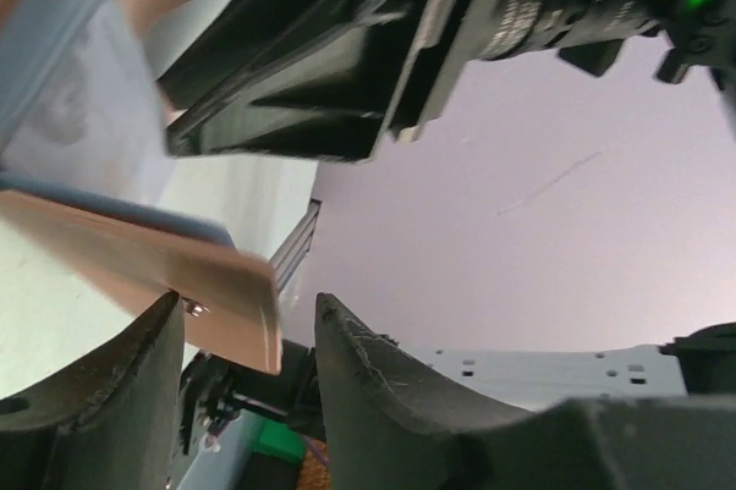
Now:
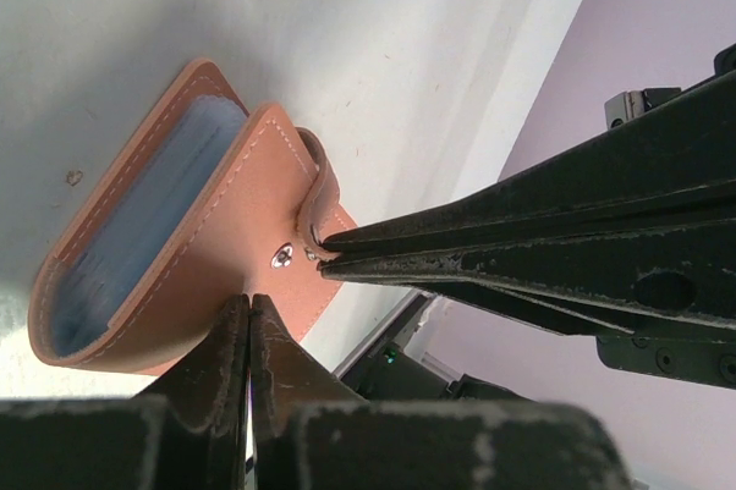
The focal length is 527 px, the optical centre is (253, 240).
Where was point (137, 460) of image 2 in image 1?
on the gripper
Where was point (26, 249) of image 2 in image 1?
out of view
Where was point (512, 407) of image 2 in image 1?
on the gripper
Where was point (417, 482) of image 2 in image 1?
on the gripper
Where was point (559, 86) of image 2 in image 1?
hidden
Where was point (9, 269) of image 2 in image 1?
out of view
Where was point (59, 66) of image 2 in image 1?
out of view
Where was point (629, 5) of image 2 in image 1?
hidden
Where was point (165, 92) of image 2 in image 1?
out of view
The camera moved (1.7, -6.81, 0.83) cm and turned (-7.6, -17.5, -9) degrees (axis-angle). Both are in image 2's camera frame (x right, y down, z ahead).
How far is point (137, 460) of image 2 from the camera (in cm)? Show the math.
Same point in image 1: it moves with the camera, so can't triangulate
Depth by eye: about 3.1 cm
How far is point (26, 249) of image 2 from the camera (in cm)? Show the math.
Same point in image 1: out of view, so can't triangulate
Depth by eye: about 11.3 cm
